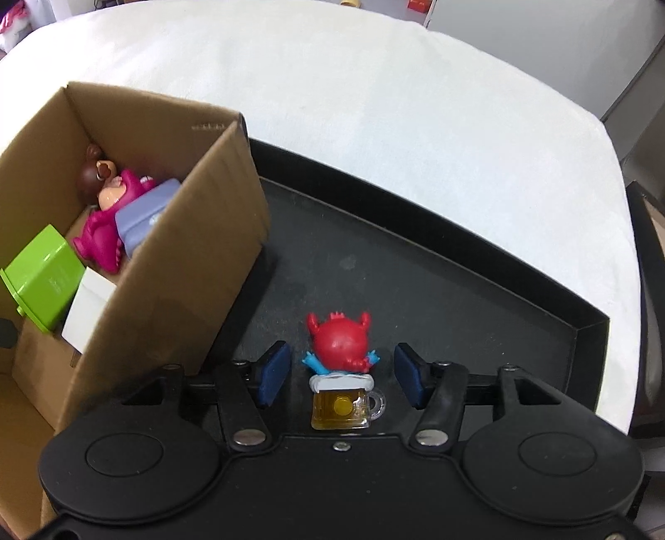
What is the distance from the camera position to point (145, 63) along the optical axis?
0.260m

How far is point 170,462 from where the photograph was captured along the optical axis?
4.4cm

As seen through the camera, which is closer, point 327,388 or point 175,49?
point 327,388

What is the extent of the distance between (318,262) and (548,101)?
1.327 feet

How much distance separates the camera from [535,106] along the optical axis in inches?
11.69

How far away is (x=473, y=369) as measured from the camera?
0.172m

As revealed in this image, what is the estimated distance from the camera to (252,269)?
0.182 m

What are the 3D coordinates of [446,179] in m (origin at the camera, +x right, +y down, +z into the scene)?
(0.083, -0.077, 0.227)

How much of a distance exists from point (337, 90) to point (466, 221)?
17.3cm

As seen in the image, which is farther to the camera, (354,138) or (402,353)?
(354,138)

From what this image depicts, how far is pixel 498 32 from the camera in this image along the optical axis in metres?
0.855

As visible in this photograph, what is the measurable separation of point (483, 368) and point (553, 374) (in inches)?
2.51

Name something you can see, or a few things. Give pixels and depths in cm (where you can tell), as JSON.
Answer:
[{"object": "white box", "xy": [89, 312], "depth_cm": 12.6}, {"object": "open cardboard box", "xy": [175, 266], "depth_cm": 9.2}, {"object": "pink doll", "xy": [104, 233], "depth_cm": 14.1}, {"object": "shallow black tray", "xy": [457, 266], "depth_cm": 19.4}, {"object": "lilac block", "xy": [144, 216], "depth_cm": 12.5}, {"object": "small clear amber mug", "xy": [339, 409]}]

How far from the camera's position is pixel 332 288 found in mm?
183

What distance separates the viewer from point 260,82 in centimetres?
25.4

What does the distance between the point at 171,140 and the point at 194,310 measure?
81 mm

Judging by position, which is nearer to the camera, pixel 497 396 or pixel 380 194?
pixel 497 396

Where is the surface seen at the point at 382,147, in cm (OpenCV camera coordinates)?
(3.3, -10.5, 23.3)
